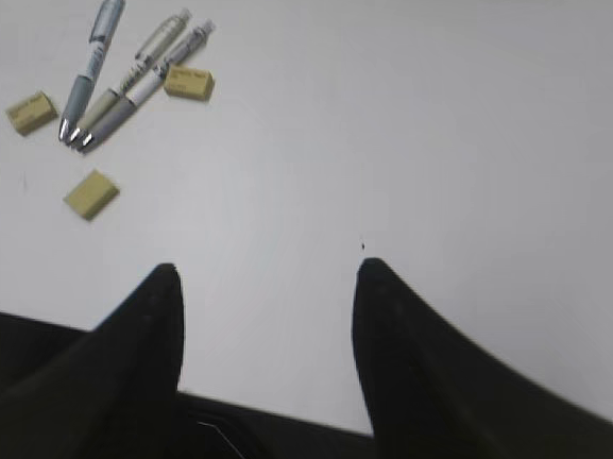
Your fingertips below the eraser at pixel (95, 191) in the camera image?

Yes.

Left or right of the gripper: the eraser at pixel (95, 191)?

Left.

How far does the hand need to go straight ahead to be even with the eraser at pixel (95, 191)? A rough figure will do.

9 inches.

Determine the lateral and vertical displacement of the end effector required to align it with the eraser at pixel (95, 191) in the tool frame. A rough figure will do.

Left 5 inches, down 3 inches.

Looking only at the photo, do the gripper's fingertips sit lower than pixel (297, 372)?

No.

